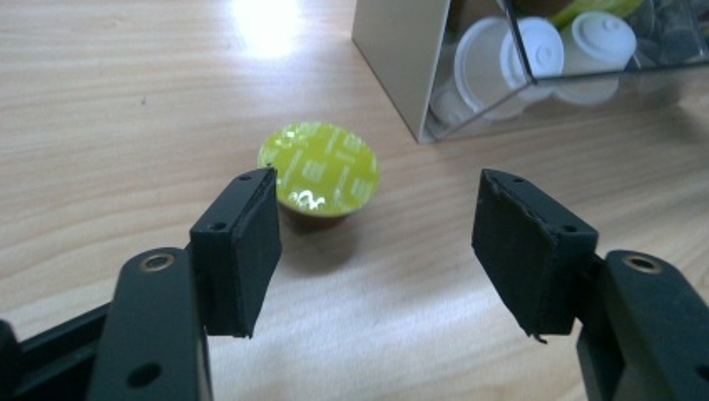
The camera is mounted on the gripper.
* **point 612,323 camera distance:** 6.0 centimeters
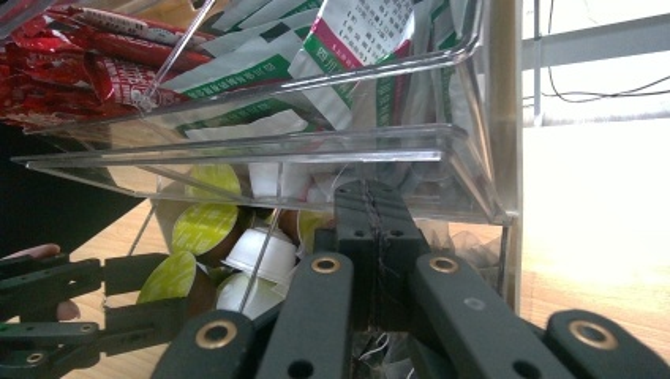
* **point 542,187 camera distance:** 33.2 centimeters
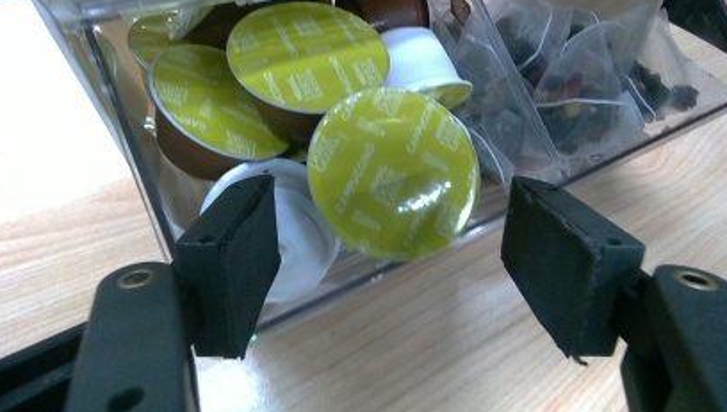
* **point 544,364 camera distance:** 17.3 centimeters
